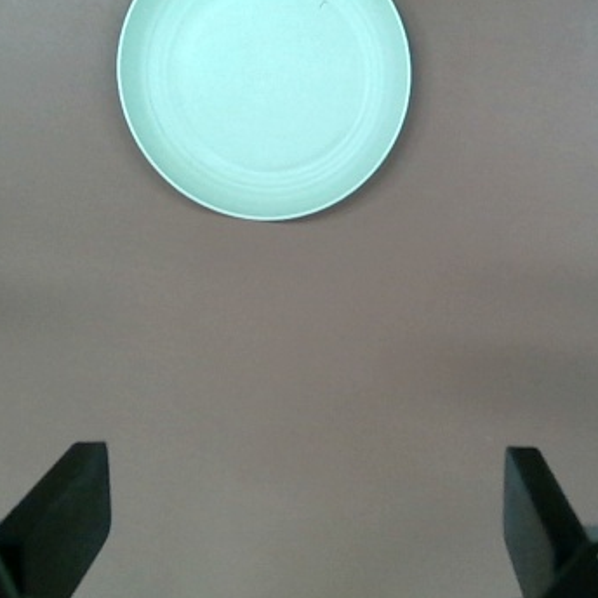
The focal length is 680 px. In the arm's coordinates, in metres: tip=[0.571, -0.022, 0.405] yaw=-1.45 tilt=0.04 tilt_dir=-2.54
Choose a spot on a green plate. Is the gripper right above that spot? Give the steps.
Green plate: at (263, 72)
Where the gripper would land: (332, 217)
Gap right in the image ≈ -0.053 m
Gap up in the image ≈ 0.119 m
Image right, in the arm's axes = (cos(yaw), sin(yaw)) = (cos(-1.45), sin(-1.45)) = (0.121, -0.993)
Image up, in the arm's axes = (-sin(yaw), cos(yaw)) = (0.993, 0.121)
Move = gap right × image right + gap up × image up = -0.053 × (0.121, -0.993) + 0.119 × (0.993, 0.121) = (0.112, 0.067) m
Target = tip + move = (0.571, -0.022) + (0.112, 0.067) = (0.683, 0.045) m
Distance to move = √(0.112² + 0.067²) = 0.131 m
Lined up (within 0.02 m)? 0.131 ≥ 0.02, so no
